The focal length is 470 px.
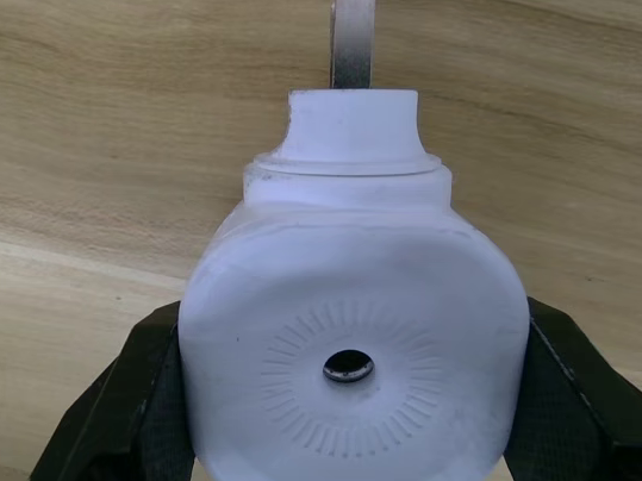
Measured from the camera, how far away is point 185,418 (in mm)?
76

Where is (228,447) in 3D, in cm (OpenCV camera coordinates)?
(-1.6, 3.5, 7.6)

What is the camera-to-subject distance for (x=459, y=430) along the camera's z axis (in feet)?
0.26

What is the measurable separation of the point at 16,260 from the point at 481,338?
11.3cm

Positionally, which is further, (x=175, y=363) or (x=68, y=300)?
(x=68, y=300)

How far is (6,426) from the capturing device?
0.13 meters

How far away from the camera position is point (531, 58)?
0.10 metres

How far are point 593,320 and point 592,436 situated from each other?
0.225 ft

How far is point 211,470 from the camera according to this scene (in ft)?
0.25

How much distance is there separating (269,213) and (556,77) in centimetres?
7.6

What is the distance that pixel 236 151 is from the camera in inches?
4.25

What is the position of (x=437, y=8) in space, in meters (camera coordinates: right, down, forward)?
(0.025, -0.049, 0.102)

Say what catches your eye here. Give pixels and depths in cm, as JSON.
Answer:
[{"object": "mosquito repellent heater", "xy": [349, 360], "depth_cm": 8.0}]

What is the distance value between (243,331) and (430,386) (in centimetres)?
3.2

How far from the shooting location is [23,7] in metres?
0.10

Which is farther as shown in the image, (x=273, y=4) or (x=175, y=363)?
(x=273, y=4)

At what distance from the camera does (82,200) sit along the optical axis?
0.367ft
